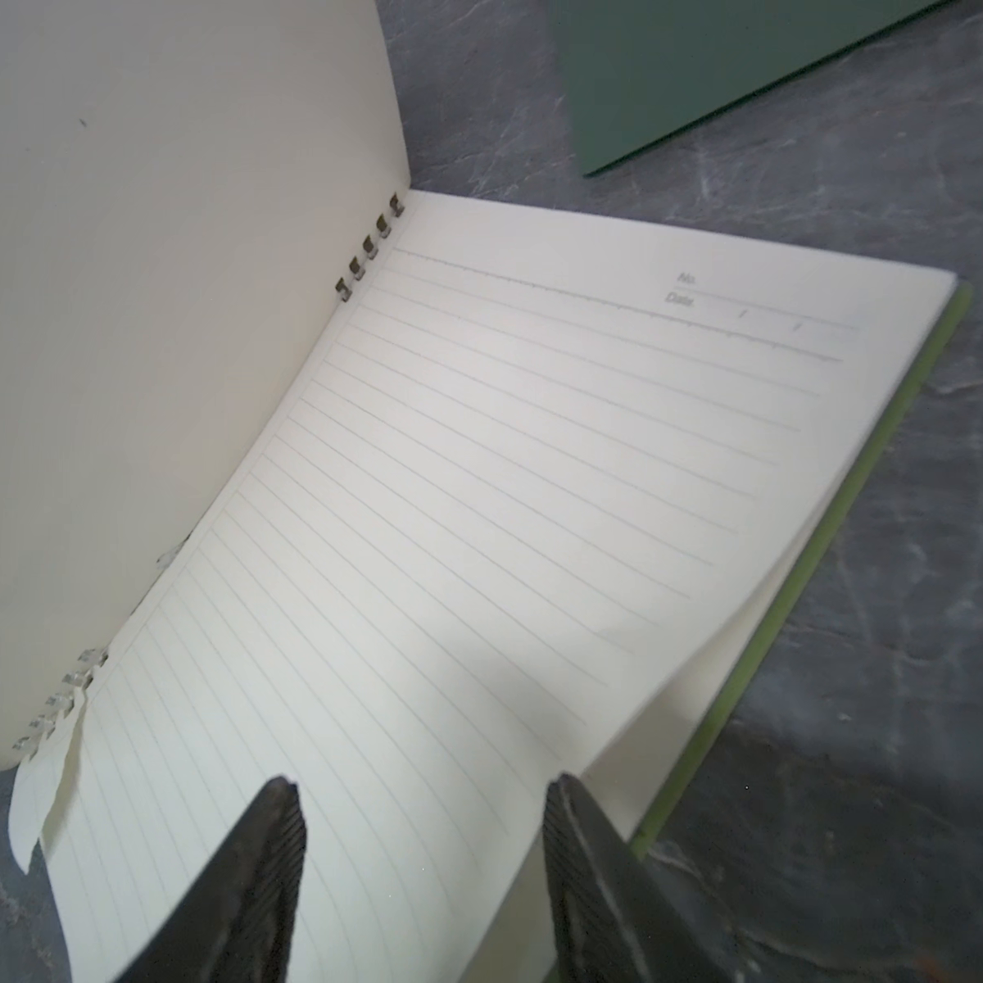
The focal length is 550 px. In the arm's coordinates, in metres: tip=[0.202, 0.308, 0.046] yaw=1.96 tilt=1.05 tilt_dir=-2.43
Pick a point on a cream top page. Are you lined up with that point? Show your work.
Cream top page: pixel (582, 407)
Where the gripper would land if lowered straight down: (505, 806)
Offset right in the image ≈ 0.031 m
Offset up in the image ≈ 0.089 m
Image right, in the arm's axes = (cos(yaw), sin(yaw)) = (cos(1.96), sin(1.96)) = (-0.379, 0.925)
Image up, in the arm's axes = (-sin(yaw), cos(yaw)) = (-0.925, -0.379)
Move = offset right * image right + offset up * image up = 0.031 * (-0.379, 0.925) + 0.089 * (-0.925, -0.379) = (-0.094, -0.005) m
Target = tip + move = (0.202, 0.308) + (-0.094, -0.005) = (0.108, 0.303) m
Distance to move = sqrt((-0.094)^2 + (-0.005)^2) = 0.094 m
Lined up (within 0.02 m)? 0.094 >= 0.02, so no
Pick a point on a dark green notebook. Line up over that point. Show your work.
Dark green notebook: pixel (659, 63)
Where the gripper would land if lowered straight down: (505, 806)
Offset right in the image ≈ 0.072 m
Offset up in the image ≈ 0.203 m
Image right, in the arm's axes = (cos(yaw), sin(yaw)) = (cos(1.96), sin(1.96)) = (-0.379, 0.925)
Image up, in the arm's axes = (-sin(yaw), cos(yaw)) = (-0.925, -0.379)
Move = offset right * image right + offset up * image up = 0.072 * (-0.379, 0.925) + 0.203 * (-0.925, -0.379) = (-0.215, -0.010) m
Target = tip + move = (0.202, 0.308) + (-0.215, -0.010) = (-0.013, 0.298) m
Distance to move = sqrt((-0.215)^2 + (-0.010)^2) = 0.215 m
Lined up already (within 0.02 m)? 0.215 >= 0.02, so no
